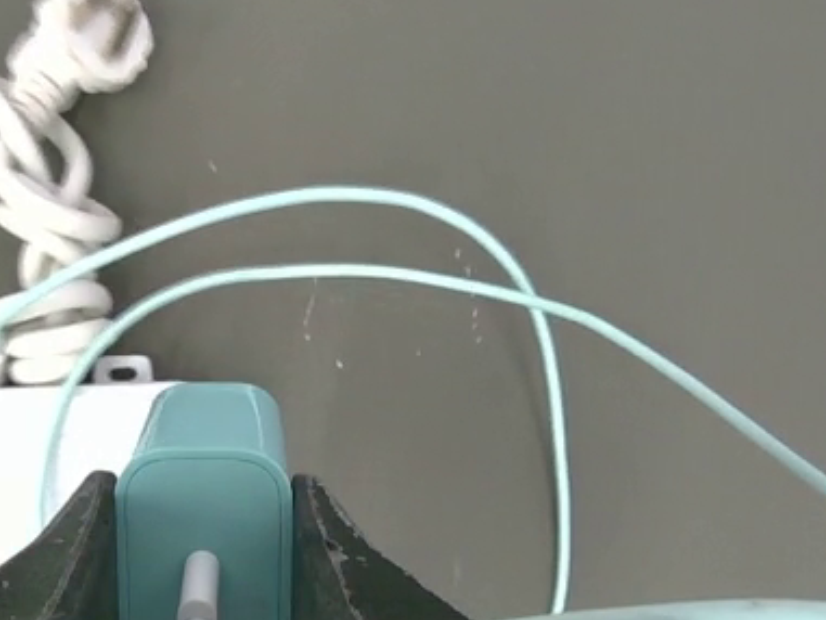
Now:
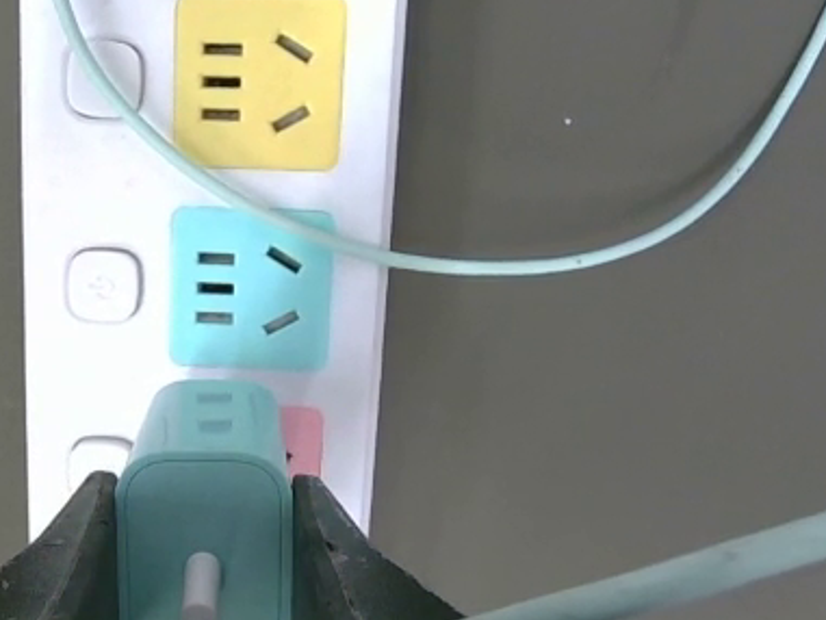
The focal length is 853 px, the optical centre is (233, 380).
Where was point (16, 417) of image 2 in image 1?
out of view
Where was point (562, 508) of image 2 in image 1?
out of view
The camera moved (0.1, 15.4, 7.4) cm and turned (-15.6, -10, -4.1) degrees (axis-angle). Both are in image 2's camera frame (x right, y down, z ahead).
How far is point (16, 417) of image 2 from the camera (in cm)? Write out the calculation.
In image 1: out of view, so can't triangulate
Depth ≈ 22.3 cm
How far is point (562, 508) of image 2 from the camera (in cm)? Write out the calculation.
In image 1: out of view, so can't triangulate
Depth ≈ 21.8 cm
